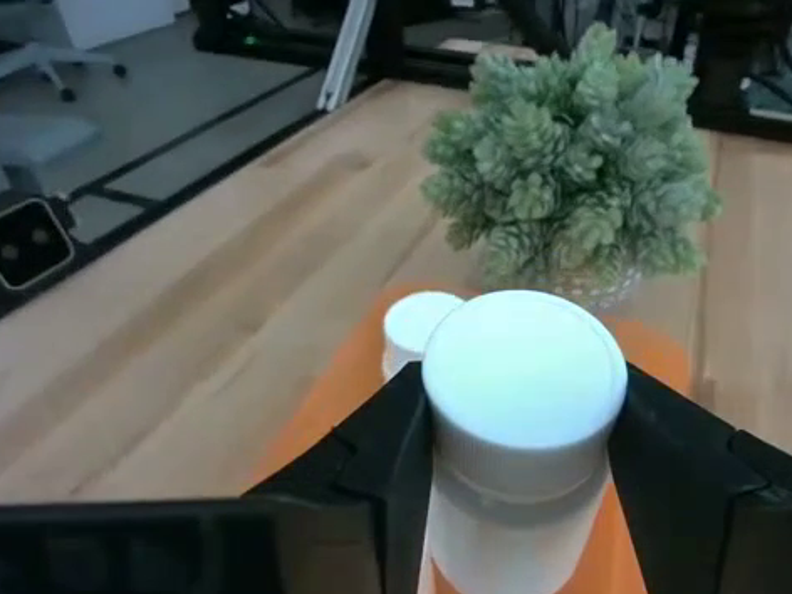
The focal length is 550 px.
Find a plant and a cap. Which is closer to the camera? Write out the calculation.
Plant: pixel (569, 182), depth ≈ 24.4 cm
Cap: pixel (524, 366), depth ≈ 9.4 cm
Compare the depths: 9.4 < 24.4
Answer: cap
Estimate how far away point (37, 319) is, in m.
0.313
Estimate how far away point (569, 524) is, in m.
0.101
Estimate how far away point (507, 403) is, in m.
0.089
